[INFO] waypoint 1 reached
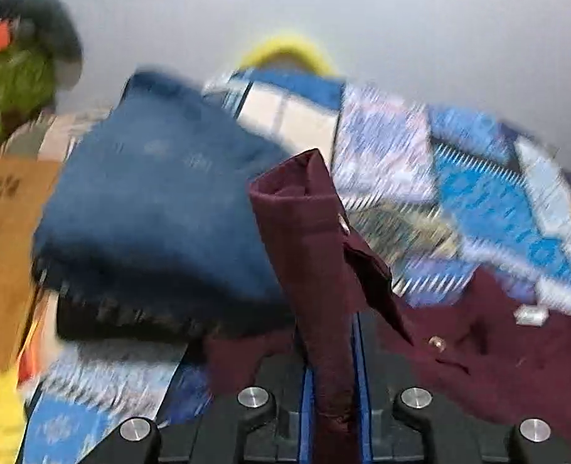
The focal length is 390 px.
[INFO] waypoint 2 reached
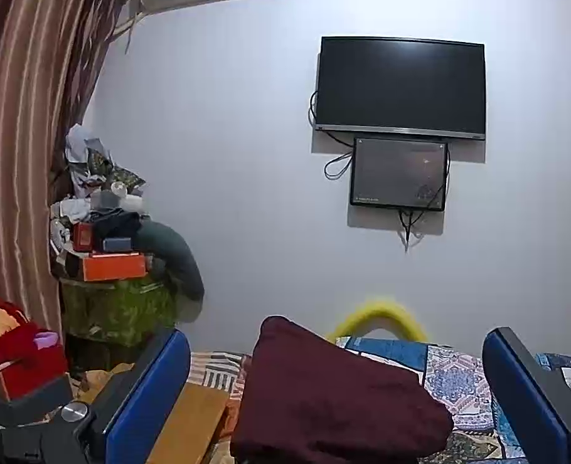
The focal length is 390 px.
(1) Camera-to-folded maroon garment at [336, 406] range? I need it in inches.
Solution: 17.9 in.
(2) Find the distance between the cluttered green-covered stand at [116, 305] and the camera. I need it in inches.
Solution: 58.0 in.
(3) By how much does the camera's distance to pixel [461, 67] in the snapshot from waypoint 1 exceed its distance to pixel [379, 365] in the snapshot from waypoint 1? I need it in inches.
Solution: 47.7 in.
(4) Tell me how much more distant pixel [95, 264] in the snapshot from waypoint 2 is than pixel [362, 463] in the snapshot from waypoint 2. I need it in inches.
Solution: 39.2 in.
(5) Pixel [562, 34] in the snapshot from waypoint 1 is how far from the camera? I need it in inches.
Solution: 44.2 in.
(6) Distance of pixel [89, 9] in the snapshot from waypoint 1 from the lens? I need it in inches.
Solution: 46.7 in.
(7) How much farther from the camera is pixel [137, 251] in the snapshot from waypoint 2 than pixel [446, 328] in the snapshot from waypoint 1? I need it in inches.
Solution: 48.4 in.
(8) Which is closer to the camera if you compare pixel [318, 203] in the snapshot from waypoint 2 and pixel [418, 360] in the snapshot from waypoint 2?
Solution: Pixel [418, 360] in the snapshot from waypoint 2.
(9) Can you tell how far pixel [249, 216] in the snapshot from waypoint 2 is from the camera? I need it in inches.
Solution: 69.7 in.
